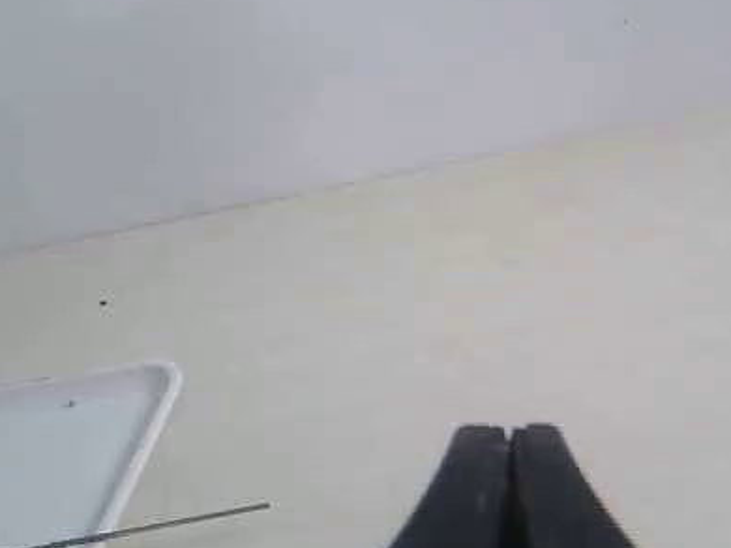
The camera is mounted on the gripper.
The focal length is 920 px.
Would the left arm have the shorter reach to the metal skewer at column 248, row 507, if arms stood at the photo's left and right edges?
yes
Would you disagree or agree that, from the camera's view, the metal skewer at column 248, row 507 is not on the gripper's left?
disagree
